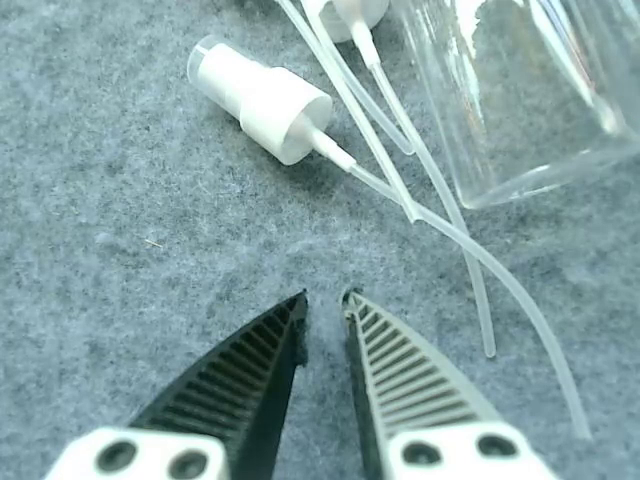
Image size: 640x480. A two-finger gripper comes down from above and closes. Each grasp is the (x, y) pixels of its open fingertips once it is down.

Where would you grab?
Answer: [[187, 59], [386, 193]]

